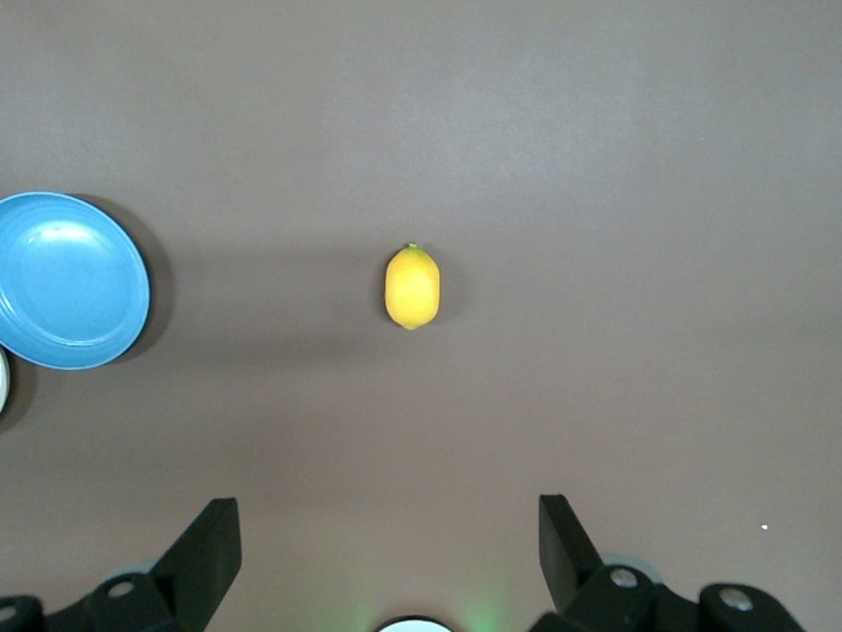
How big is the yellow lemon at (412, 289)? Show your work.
Actual size ~ 9.0 cm
Opposite edges: (412, 244), (412, 328)
Size in pixels = 328 - 244 = 84 px
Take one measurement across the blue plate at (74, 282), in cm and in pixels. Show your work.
Actual size ~ 19.3 cm
Opposite edges: (74, 198), (74, 369)
Size in pixels = 369 - 198 = 171 px
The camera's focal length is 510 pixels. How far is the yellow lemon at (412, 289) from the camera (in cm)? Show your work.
Distance = focal length * actual size / size in pixels = 510 * 9.0 / 84 = 54.6 cm
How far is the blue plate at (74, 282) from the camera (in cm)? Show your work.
Distance = focal length * actual size / size in pixels = 510 * 19.3 / 171 = 57.6 cm
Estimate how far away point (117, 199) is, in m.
0.557
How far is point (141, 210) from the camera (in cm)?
56.1
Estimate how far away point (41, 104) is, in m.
0.533
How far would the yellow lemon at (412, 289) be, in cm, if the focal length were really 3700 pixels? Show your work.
Distance = focal length * actual size / size in pixels = 3700 * 9.0 / 84 = 396.4 cm
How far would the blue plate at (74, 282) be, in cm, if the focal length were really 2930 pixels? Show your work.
Distance = focal length * actual size / size in pixels = 2930 * 19.3 / 171 = 330.7 cm
